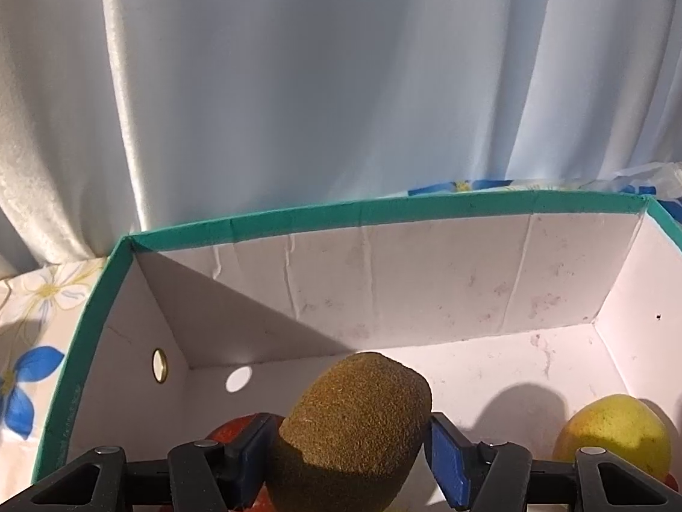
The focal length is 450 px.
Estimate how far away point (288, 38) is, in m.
0.273
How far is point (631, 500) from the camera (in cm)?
7.4
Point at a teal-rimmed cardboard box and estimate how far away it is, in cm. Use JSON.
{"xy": [395, 208], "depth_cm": 20.6}
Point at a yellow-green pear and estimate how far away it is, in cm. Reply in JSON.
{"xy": [615, 433], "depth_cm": 16.9}
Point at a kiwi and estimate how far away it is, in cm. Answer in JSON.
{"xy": [352, 439], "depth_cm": 12.3}
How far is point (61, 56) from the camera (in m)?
0.228
